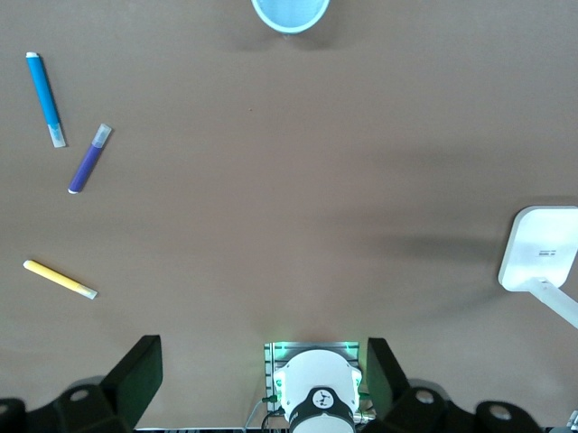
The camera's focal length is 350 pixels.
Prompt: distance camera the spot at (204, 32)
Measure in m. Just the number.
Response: 0.484

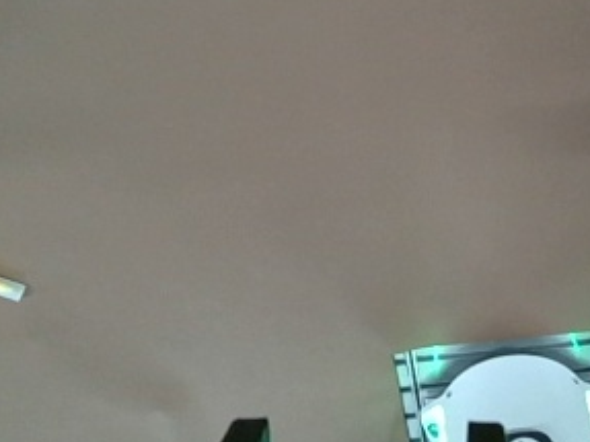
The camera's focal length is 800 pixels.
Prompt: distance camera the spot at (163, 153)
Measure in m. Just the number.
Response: 0.662

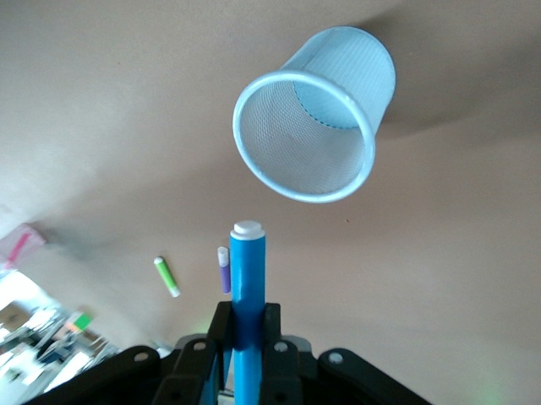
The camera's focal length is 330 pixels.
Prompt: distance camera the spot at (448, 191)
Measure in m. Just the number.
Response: 0.281

